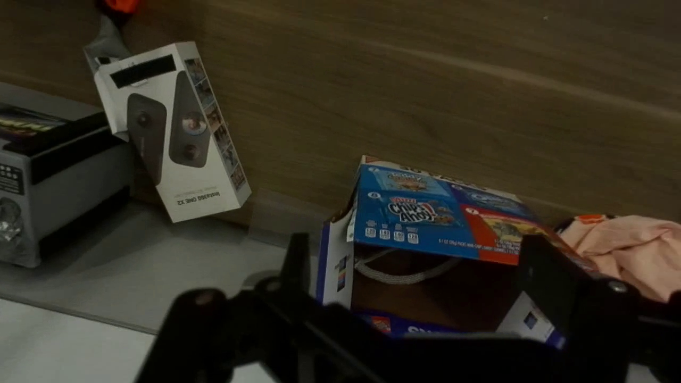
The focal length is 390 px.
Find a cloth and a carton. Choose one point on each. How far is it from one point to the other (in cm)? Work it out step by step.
Cloth: pixel (632, 250), depth ≈ 59.8 cm
Carton: pixel (173, 139), depth ≈ 54.3 cm
Difference across the image ≈ 69.9 cm
Depth difference = 59.8 − 54.3 = 5.5 cm
Total distance = √(difference across the image² + depth difference²) = √(69.9² + 5.5²) = 70.1 cm
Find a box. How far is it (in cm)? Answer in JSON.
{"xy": [417, 207], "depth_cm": 44.3}
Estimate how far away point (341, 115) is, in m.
0.57
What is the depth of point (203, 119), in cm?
53.0
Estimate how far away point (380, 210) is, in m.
0.42
